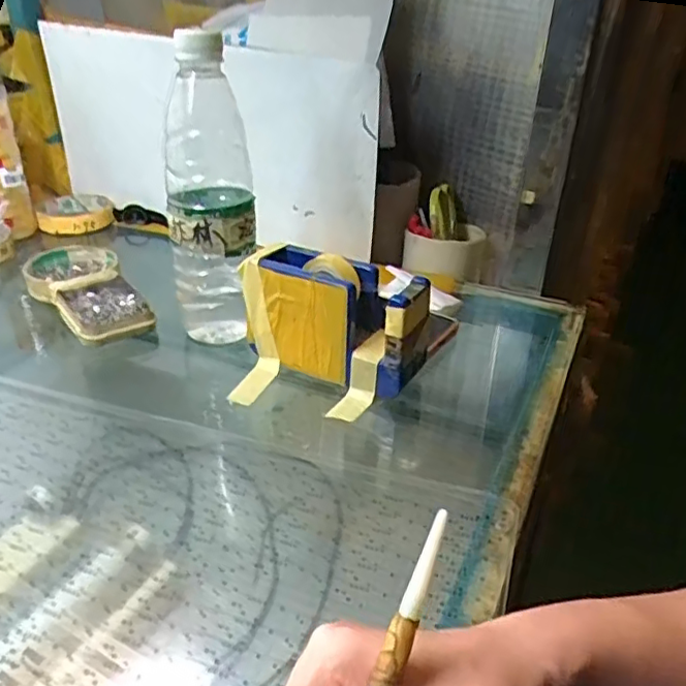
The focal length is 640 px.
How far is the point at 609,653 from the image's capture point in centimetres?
23.6

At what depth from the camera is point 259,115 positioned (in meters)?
0.625

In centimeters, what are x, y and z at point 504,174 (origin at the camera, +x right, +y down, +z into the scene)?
(17.0, -17.8, 67.0)

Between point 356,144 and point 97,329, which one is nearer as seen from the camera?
point 97,329

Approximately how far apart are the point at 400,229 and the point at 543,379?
0.856 feet

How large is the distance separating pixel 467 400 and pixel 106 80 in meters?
0.547

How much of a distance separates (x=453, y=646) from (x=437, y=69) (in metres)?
0.610

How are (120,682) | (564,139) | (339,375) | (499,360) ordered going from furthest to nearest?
(499,360), (564,139), (339,375), (120,682)

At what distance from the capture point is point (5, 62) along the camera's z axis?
0.728 m

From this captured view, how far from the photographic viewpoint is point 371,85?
57.1cm

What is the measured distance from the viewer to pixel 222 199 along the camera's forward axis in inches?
20.29

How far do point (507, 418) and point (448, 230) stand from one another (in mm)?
210

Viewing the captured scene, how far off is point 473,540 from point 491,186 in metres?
0.444

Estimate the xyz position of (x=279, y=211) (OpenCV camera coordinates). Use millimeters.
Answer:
(-69, -143, 688)

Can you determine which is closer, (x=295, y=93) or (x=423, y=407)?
(x=295, y=93)

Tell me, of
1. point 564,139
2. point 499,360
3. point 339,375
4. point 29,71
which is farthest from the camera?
point 29,71

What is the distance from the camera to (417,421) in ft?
2.313

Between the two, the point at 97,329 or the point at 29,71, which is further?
the point at 29,71

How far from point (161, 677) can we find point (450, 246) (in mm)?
480

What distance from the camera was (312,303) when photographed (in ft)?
1.470

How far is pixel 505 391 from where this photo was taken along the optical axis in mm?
663

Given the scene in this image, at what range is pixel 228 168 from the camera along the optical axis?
1.615ft

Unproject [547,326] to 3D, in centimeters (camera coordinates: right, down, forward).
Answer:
(19.5, -1.5, 60.7)
